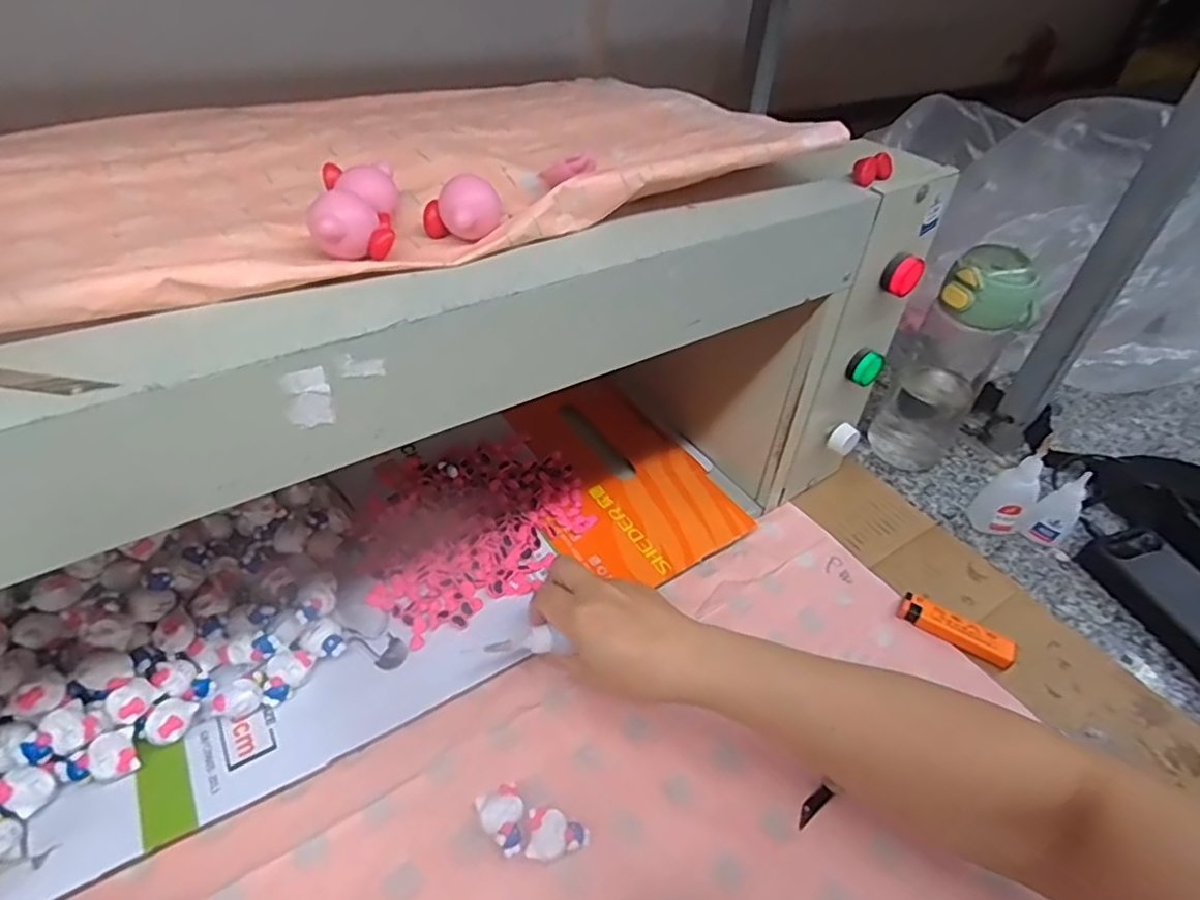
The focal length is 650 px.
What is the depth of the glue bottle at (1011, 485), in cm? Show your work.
Edges: (1043, 445), (981, 532)
Real span ≈ 9.3 cm
Span in pixels = √((1043 - 981)² + (532 - 445)²) = 107 px
Distance = focal length · real span / span in pixels = 650 · 9.3 / 107 = 56.5 cm
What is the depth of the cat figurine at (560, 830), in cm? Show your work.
Edges: (527, 832), (589, 832)
Real span ≈ 3.5 cm
Span in pixels = 589 - 527 = 62 px
Distance = focal length · real span / span in pixels = 650 · 3.5 / 62 = 36.7 cm
